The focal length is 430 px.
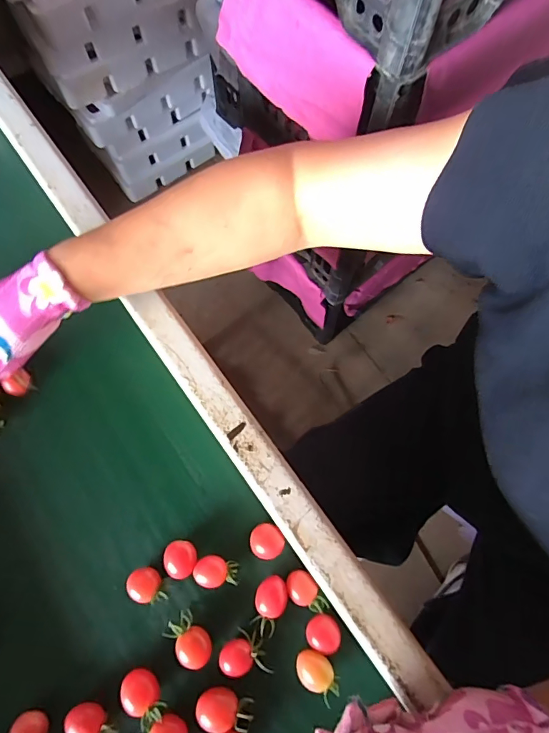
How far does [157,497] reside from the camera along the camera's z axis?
0.374 meters

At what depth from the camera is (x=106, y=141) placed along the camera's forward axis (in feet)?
3.051

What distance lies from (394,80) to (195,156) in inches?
33.52

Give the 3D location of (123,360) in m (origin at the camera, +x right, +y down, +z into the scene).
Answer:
(-0.146, -0.006, 0.410)

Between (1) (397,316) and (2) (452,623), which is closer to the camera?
(2) (452,623)

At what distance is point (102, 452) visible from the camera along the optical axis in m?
0.388

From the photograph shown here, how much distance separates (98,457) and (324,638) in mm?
244

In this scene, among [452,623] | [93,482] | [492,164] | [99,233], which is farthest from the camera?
[452,623]

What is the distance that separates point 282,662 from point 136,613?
0.124 metres

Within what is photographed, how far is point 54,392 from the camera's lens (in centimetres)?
40.3

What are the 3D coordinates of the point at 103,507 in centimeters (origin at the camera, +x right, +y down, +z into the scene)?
(-15.0, 12.3, 37.2)

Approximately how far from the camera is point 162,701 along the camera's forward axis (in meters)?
0.327

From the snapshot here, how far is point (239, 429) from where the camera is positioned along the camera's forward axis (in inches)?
13.45

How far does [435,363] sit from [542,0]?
15.40 inches

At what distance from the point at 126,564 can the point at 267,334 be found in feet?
2.246

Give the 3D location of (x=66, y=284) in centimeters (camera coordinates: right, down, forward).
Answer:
(-14.4, -5.7, 29.5)

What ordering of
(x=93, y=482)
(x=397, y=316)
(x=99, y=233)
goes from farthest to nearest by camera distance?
(x=397, y=316) → (x=93, y=482) → (x=99, y=233)

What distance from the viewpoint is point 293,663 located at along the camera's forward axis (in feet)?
1.093

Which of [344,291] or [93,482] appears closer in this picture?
[93,482]

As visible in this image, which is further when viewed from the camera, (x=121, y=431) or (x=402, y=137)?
(x=121, y=431)

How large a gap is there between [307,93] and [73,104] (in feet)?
2.038

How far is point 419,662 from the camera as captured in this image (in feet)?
0.975

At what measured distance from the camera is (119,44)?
2.571 ft
